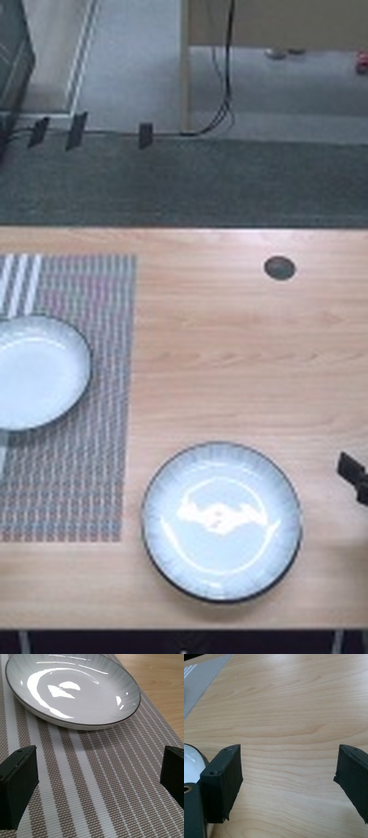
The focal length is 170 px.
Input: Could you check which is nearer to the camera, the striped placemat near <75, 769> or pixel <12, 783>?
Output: pixel <12, 783>
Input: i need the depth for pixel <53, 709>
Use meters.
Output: 0.214 metres
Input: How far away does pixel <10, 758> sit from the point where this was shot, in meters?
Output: 0.077 metres
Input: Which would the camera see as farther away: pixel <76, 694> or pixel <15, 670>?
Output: pixel <76, 694>
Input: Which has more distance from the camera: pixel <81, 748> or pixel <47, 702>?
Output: pixel <47, 702>
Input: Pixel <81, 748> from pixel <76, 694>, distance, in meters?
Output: 0.098 metres
